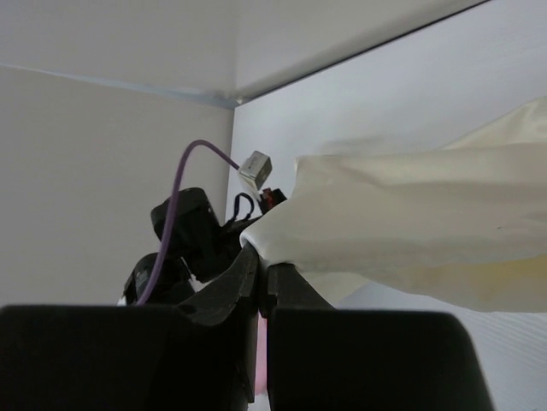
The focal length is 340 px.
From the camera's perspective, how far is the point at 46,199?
733 mm

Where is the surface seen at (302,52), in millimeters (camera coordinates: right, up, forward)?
(33, 227, 505)

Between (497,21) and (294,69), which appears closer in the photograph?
(497,21)

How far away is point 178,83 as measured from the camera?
0.74 meters

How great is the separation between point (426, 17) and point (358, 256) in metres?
0.34

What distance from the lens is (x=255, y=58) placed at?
0.55 meters

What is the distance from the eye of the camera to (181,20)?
422 mm

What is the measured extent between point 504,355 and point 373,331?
332 mm

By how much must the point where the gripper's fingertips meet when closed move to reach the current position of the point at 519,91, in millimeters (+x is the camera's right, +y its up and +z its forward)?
(213, 116, 139)

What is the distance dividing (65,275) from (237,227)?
57.2cm

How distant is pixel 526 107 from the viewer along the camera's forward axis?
0.28 meters

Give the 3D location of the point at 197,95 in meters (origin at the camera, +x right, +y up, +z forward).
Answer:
(-0.215, 0.275, 0.856)

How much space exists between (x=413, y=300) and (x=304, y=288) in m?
0.32

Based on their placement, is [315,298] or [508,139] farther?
[508,139]

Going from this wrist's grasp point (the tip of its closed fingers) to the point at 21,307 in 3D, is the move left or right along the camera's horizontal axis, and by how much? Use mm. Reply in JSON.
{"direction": "left", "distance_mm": 20}

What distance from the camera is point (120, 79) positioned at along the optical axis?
0.74m

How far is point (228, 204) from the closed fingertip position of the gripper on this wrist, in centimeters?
76.8

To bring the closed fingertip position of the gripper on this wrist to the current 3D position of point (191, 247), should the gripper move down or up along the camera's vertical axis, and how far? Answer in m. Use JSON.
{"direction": "down", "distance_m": 0.034}

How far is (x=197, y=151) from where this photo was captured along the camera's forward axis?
88.5 centimetres

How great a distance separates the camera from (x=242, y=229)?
421mm

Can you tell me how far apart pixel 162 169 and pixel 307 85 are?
0.45 metres

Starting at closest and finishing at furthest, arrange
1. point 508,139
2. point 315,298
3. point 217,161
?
point 315,298 < point 508,139 < point 217,161

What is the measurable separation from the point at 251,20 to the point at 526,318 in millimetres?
417

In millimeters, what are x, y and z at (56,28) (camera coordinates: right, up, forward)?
(-327, 254, 483)

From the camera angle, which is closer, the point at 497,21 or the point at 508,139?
the point at 508,139

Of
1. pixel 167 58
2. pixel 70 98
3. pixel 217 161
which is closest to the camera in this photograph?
pixel 167 58

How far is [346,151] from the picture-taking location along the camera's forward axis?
0.48 meters
